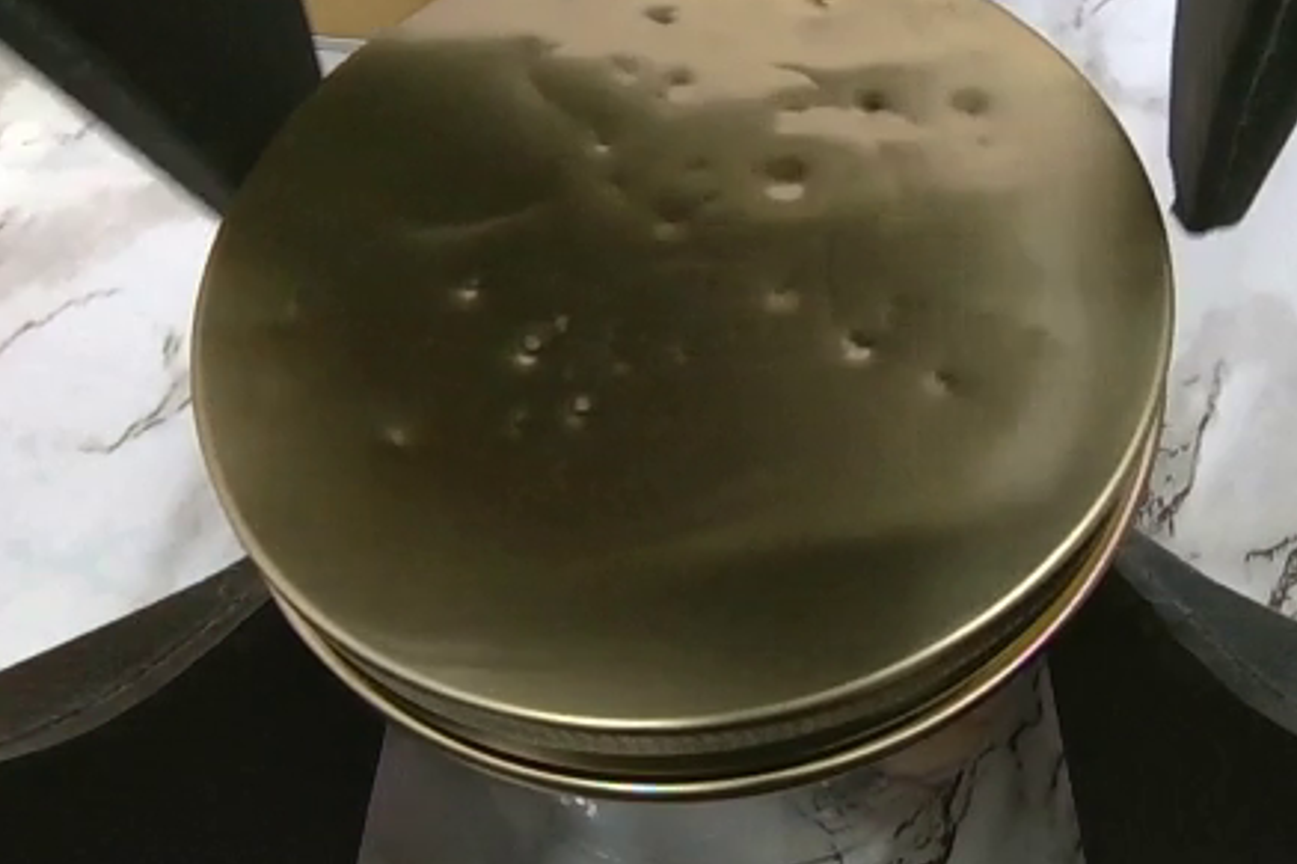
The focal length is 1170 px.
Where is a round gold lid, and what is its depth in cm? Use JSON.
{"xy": [687, 316], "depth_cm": 9.3}
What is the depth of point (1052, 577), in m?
0.08
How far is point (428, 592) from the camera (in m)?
0.08
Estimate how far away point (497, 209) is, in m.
0.10
